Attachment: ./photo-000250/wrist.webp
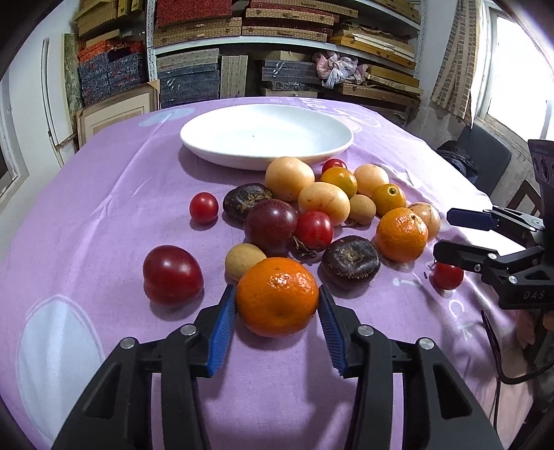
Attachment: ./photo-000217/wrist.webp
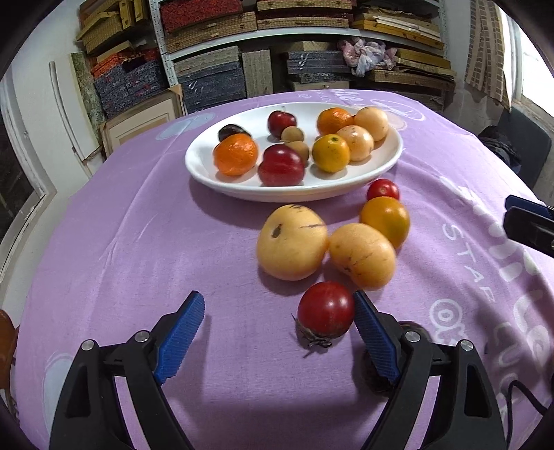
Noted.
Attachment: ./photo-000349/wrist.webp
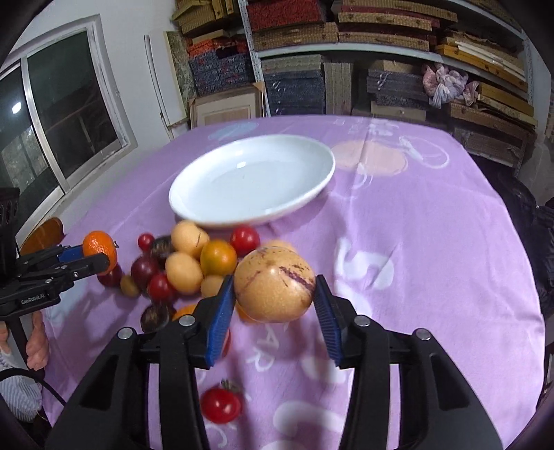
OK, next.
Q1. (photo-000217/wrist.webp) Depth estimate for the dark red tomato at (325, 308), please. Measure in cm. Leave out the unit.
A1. 9.9

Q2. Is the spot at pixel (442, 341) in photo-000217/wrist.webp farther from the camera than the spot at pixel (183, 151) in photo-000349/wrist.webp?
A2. nope

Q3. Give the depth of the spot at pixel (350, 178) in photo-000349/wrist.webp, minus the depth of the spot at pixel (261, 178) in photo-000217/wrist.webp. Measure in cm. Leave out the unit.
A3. 13.6

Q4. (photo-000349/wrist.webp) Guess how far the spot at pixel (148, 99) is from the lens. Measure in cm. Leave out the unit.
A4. 113.0

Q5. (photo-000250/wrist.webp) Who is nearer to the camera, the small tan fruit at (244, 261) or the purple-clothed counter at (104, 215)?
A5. small tan fruit

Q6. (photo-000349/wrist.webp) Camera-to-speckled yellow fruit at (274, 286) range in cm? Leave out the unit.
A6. 10.3

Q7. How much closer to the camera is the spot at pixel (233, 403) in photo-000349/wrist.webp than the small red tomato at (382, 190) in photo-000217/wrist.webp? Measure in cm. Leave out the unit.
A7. 4.3

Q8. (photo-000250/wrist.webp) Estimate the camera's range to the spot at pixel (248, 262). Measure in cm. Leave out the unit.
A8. 13.3

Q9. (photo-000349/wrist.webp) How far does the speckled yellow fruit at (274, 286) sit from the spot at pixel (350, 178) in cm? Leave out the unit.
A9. 26.7

